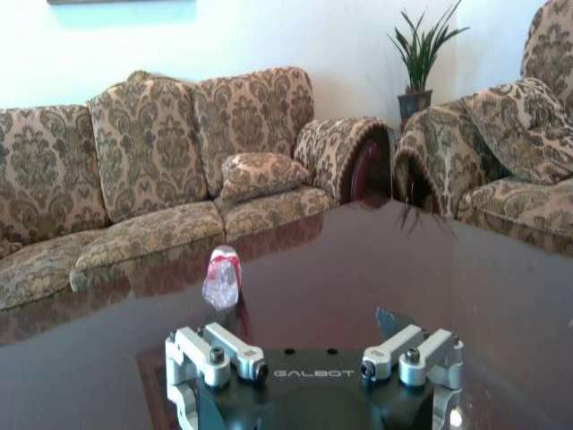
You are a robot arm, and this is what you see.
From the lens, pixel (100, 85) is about 174cm away.
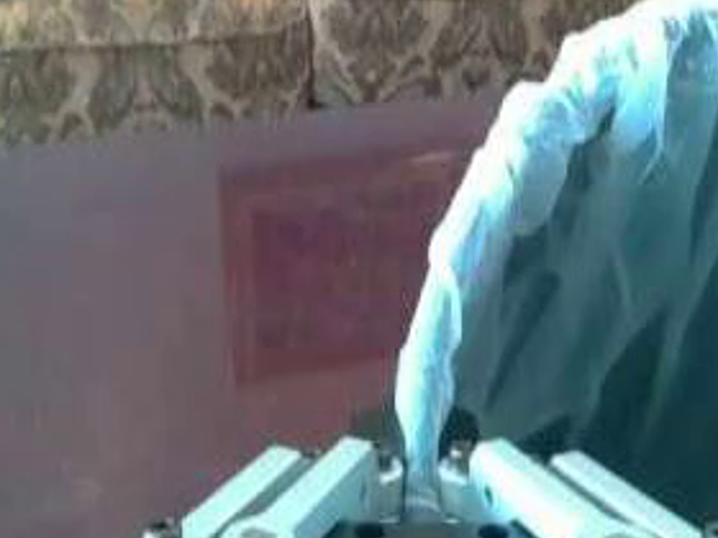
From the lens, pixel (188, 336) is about 70cm away.
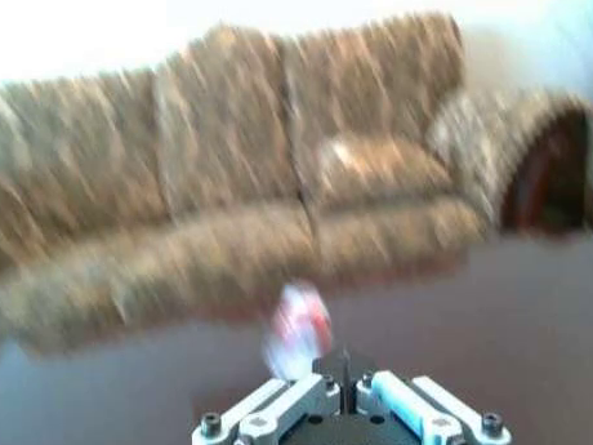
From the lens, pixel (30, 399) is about 61cm away.
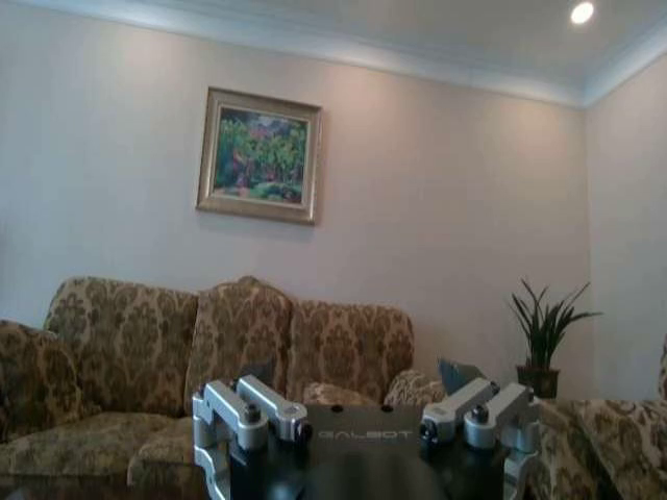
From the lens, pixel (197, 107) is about 232cm away.
